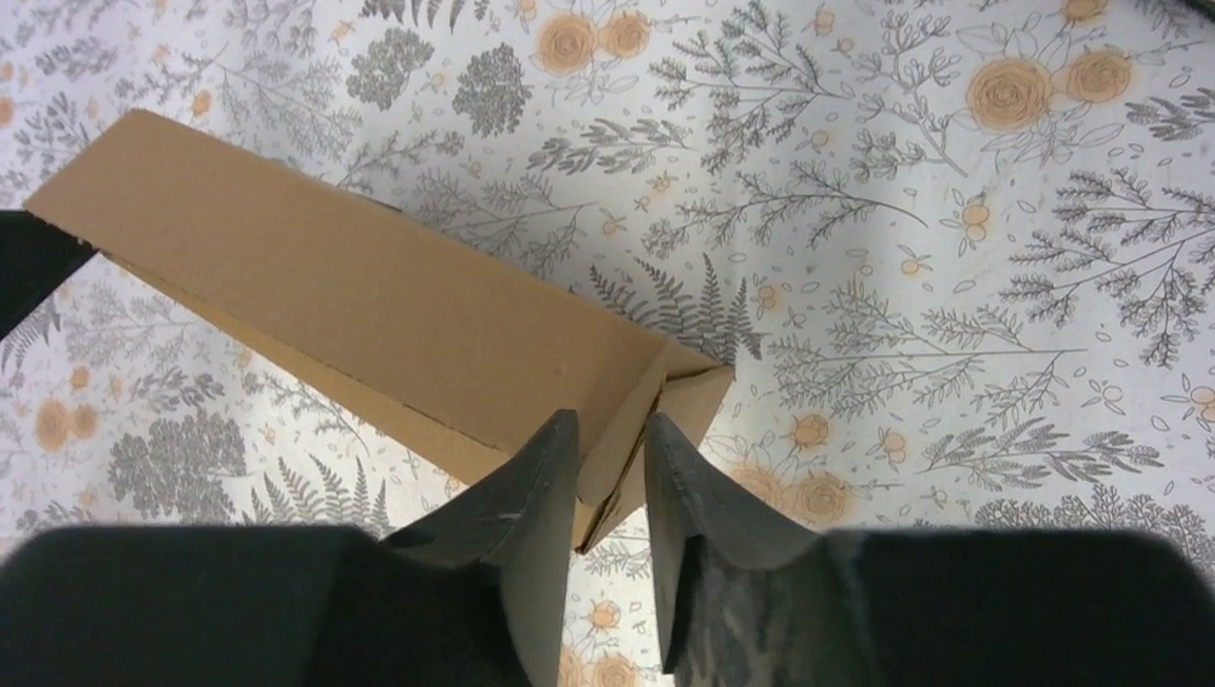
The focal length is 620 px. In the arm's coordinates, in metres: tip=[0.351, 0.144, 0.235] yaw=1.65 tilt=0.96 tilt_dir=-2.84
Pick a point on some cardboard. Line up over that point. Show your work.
Cardboard: pixel (423, 332)
Spot straight below the gripper: (734, 398)
Gap right in the picture ≈ -0.075 m
Gap up in the picture ≈ 0.027 m
Picture right, in the arm's axes = (cos(yaw), sin(yaw)) = (cos(1.65), sin(1.65)) = (-0.079, 0.997)
Picture up, in the arm's axes = (-sin(yaw), cos(yaw)) = (-0.997, -0.079)
Move = gap right · picture right + gap up · picture up = -0.075 · (-0.079, 0.997) + 0.027 · (-0.997, -0.079) = (-0.021, -0.077) m
Goal = tip + move = (0.351, 0.144) + (-0.021, -0.077) = (0.330, 0.067) m
Distance to move = √((-0.021)² + (-0.077)²) = 0.080 m
Lined up before the move (within 0.02 m)? 0.080 ≥ 0.02, so no
